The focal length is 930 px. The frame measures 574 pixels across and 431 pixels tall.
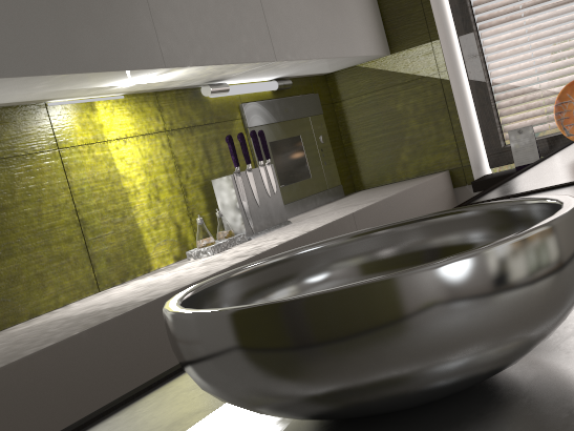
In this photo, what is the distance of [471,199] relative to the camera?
192 cm

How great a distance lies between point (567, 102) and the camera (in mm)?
2483

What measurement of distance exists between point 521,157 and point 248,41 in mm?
1449

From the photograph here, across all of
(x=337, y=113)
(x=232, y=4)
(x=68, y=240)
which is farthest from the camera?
(x=337, y=113)

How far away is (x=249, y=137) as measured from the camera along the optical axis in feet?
11.5

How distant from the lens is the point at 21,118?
251 cm

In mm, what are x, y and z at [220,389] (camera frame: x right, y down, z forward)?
(-43, 112, 603)

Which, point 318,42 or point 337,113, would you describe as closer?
point 318,42

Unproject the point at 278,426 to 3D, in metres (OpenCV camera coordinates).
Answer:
(-0.01, 0.15, 0.67)

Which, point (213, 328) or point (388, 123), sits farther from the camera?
point (388, 123)

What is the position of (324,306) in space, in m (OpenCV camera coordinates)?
(0.02, 0.05, 0.54)

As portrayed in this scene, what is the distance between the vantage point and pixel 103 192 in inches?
108

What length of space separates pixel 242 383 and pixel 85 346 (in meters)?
1.36

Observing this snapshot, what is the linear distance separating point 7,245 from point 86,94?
521 millimetres

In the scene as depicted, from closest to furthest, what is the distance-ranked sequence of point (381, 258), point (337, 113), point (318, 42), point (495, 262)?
point (495, 262)
point (381, 258)
point (318, 42)
point (337, 113)

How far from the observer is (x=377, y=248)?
0.83 m

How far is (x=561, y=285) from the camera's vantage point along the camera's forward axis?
57 centimetres

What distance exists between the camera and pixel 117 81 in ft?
8.39

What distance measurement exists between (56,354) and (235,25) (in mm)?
1430

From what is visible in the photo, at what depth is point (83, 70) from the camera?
88.5 inches

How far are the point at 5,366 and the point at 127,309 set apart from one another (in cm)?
39

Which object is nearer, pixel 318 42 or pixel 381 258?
pixel 381 258

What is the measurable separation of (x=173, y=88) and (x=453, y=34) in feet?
5.09
